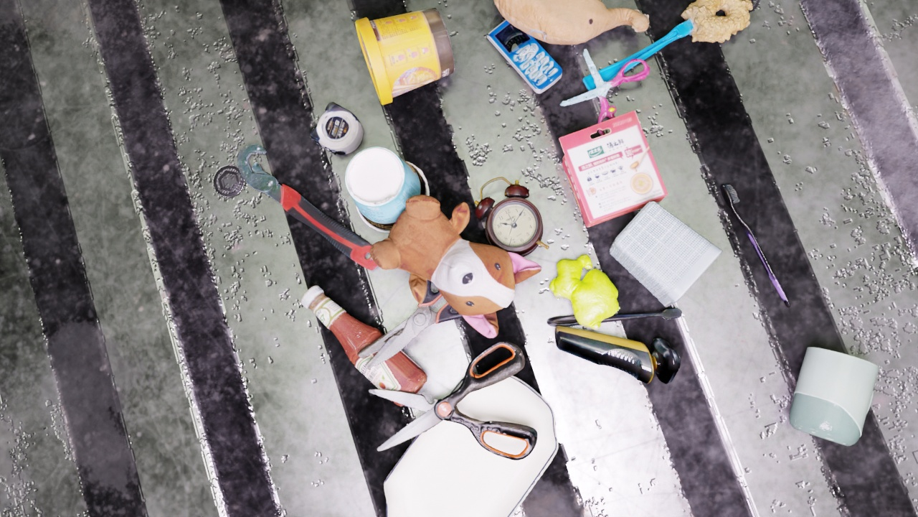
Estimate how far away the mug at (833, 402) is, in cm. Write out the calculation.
Edge pixels: (845, 353), (822, 438)
True size across the view ≈ 11.3 cm
Size in pixels = √((845 − 822)² + (438 − 353)²) = 88 px
Focal length ≈ 660 px
Distance from the camera = focal length × true size ÷ size in pixels = 660 × 11.3 ÷ 88 = 84.8 cm
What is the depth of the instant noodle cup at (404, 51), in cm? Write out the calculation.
Edge pixels: (361, 18), (390, 103)
True size across the view ≈ 12.7 cm
Size in pixels = √((390 − 361)² + (103 − 18)²) = 90 px
Distance from the camera = focal length × true size ÷ size in pixels = 660 × 12.7 ÷ 90 = 93.1 cm
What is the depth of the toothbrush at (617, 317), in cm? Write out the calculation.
Edge pixels: (547, 321), (681, 312)
True size across the view ≈ 18.6 cm
Size in pixels = √((681 − 547)² + (321 − 312)²) = 134 px
Distance from the camera = focal length × true size ÷ size in pixels = 660 × 18.6 ÷ 134 = 91.6 cm
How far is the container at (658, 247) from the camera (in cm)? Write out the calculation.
Edge pixels: (629, 222), (695, 281)
True size across the view ≈ 11.8 cm
Size in pixels = √((695 − 629)² + (281 − 222)²) = 89 px
Distance from the camera = focal length × true size ÷ size in pixels = 660 × 11.8 ÷ 89 = 87.5 cm
